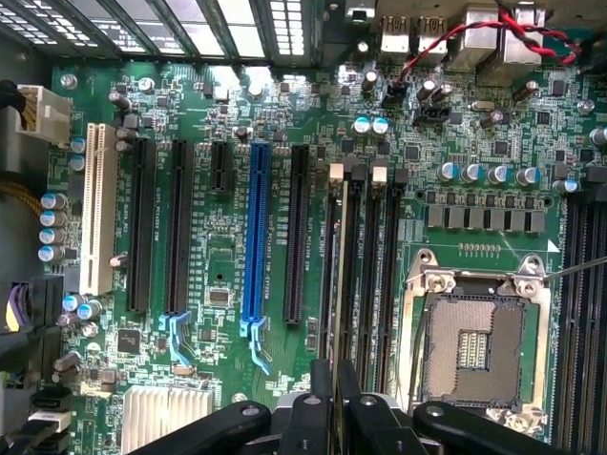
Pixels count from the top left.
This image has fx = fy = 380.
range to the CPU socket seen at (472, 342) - 19.5 cm
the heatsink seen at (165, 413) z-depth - 19.4 cm
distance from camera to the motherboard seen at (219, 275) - 19.8 cm
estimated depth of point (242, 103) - 19.9 cm
